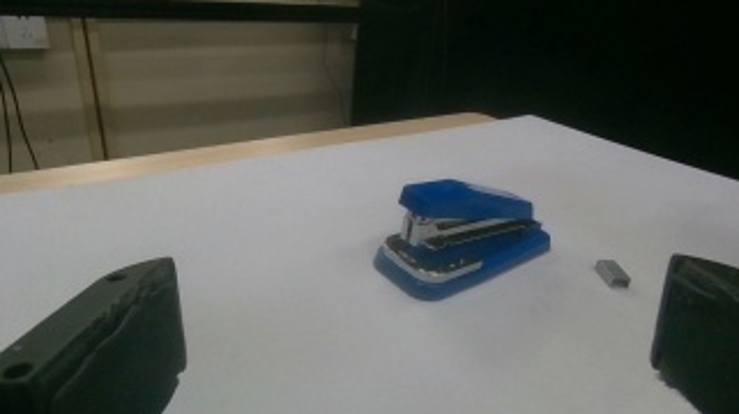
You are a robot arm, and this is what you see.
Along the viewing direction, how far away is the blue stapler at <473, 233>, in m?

about 0.330m

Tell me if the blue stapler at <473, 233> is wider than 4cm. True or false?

true

